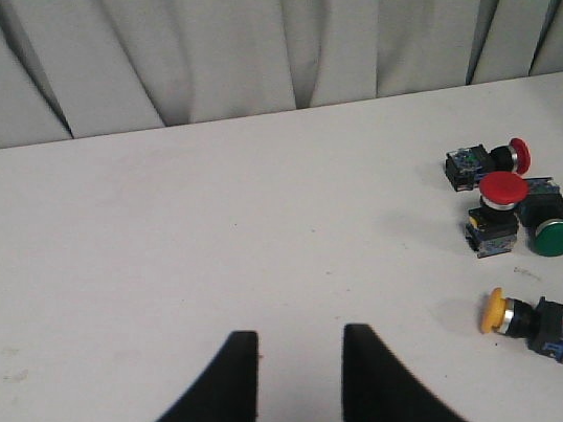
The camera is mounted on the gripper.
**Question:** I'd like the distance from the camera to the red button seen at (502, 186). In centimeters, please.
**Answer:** 42.3 cm.

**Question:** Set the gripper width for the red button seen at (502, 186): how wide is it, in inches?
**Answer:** 1.5 in.

